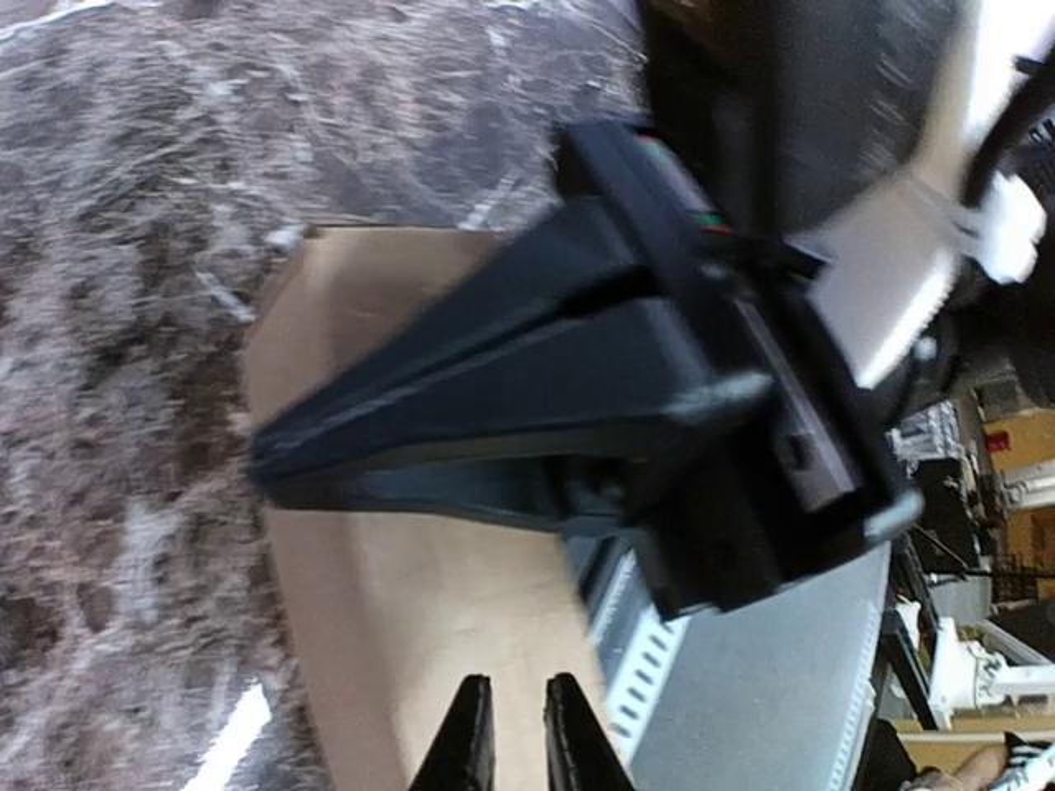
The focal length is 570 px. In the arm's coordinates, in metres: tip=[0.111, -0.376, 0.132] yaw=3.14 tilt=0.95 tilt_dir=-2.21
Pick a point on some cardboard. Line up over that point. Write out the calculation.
Cardboard: at (404, 605)
Going straight down, the gripper lands at: (527, 697)
Offset right in the picture ~ -0.007 m
Offset up in the picture ~ 0.016 m
Picture right, in the arm's axes = (cos(yaw), sin(yaw)) = (cos(3.14), sin(3.14)) = (-1.000, 0.002)
Picture up, in the arm's axes = (-sin(yaw), cos(yaw)) = (-0.002, -1.000)
Move = offset right * picture right + offset up * picture up = -0.007 * (-1.000, 0.002) + 0.016 * (-0.002, -1.000) = (0.007, -0.016) m
Goal = tip + move = (0.111, -0.376) + (0.007, -0.016) = (0.118, -0.392) m
Distance to move = sqrt(0.007**2 + (-0.016)**2) = 0.017 m
Lined up already (within 0.02 m)? 0.017 < 0.02, so yes
